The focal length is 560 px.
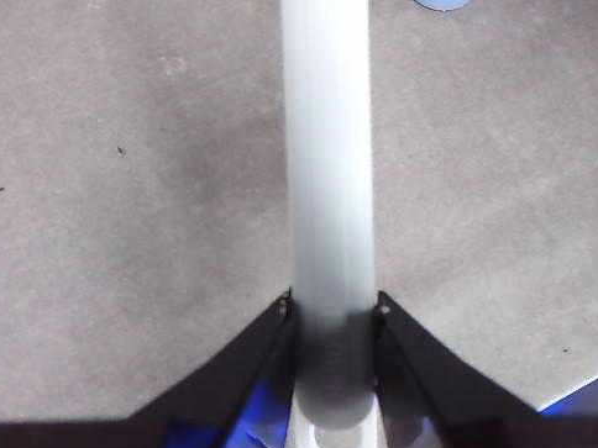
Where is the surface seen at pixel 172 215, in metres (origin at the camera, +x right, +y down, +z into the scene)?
(-0.077, -0.005, 0.347)

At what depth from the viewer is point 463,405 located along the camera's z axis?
3.22 inches

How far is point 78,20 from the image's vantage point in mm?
382

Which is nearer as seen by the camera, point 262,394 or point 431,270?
point 262,394

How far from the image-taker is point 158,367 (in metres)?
0.324

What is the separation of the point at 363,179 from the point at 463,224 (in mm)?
246

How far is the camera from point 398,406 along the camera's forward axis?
0.339ft

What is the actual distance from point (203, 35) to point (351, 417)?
0.317 metres

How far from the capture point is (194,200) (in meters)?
0.349

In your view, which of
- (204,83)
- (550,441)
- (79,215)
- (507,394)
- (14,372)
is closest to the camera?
(550,441)

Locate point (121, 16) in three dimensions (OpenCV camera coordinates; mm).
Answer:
(-119, -140, 383)

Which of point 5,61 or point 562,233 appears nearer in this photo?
point 562,233

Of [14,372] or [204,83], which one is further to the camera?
[204,83]

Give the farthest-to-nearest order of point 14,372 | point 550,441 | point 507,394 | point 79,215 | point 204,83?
point 204,83 > point 79,215 > point 14,372 > point 507,394 > point 550,441

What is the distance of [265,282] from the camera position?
0.336 metres

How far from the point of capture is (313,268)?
0.117 metres

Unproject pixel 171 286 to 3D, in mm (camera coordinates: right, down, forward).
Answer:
(-74, 37, 336)

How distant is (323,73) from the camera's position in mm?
111

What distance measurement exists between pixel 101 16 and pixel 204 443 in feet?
1.225

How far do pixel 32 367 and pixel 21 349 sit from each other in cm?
1.2

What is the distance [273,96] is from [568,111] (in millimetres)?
198

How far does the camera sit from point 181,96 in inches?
14.46

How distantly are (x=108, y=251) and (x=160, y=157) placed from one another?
0.065 metres
